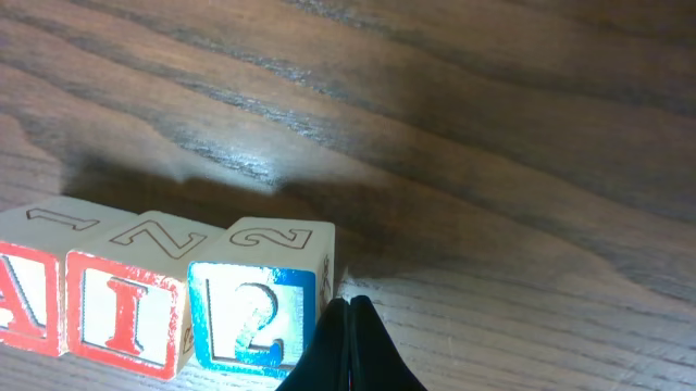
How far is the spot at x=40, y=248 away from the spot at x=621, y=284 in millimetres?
153 millimeters
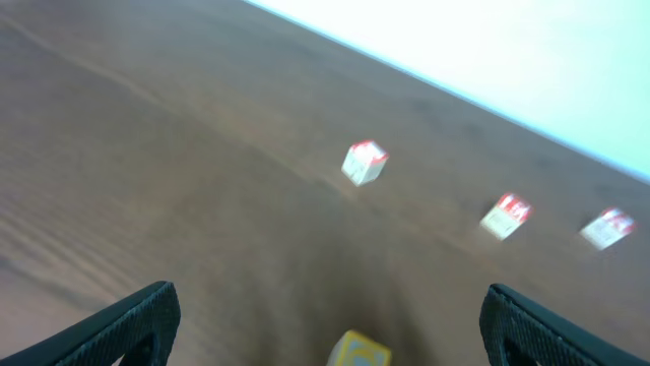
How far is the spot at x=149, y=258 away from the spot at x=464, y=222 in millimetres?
296 millimeters
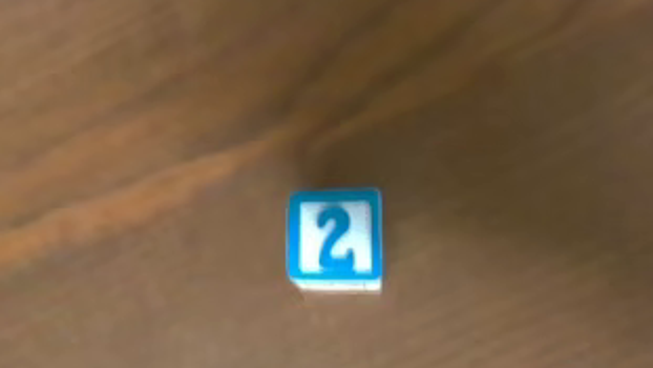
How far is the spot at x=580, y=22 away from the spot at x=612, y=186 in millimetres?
60 millimeters
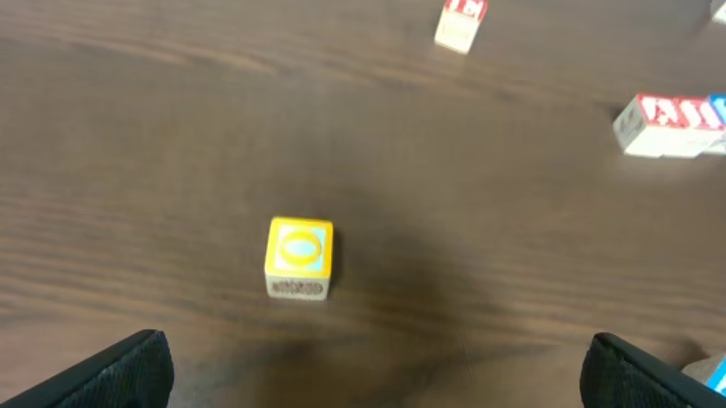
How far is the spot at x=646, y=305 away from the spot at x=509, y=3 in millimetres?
287 millimeters
